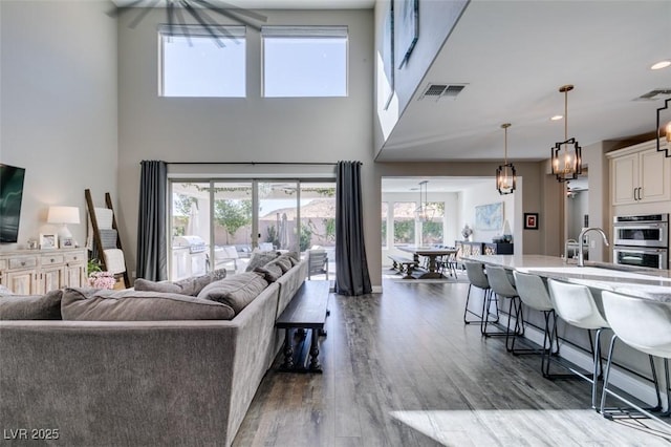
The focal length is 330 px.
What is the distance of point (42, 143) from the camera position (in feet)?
14.9

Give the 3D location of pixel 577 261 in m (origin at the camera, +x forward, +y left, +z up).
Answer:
(3.54, -2.60, -0.41)

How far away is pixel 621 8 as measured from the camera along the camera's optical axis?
1.97 m

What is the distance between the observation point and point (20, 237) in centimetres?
420

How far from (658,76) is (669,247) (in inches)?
89.7

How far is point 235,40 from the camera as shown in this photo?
21.3 ft

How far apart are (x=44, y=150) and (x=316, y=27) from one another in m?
4.94

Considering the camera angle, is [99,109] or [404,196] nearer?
[99,109]

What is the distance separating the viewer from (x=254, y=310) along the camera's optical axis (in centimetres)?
193

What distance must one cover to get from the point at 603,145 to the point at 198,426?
245 inches

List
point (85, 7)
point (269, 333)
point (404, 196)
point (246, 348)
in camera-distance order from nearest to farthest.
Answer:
point (246, 348) → point (269, 333) → point (85, 7) → point (404, 196)

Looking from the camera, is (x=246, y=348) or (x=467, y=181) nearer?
(x=246, y=348)

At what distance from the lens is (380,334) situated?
12.4 ft

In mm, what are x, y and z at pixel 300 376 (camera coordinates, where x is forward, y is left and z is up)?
(2730, 292, -1268)

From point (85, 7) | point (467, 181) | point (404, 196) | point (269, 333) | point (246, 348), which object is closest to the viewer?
point (246, 348)

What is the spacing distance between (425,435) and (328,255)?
194 inches

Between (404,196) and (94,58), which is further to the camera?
(404,196)

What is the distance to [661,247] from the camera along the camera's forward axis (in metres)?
4.06

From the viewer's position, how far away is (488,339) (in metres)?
3.61

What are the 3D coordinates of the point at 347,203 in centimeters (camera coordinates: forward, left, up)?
(625, -23, 39)

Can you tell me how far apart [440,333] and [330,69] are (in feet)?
17.3

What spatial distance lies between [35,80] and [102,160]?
1.63m

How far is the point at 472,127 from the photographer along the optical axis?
14.1 ft
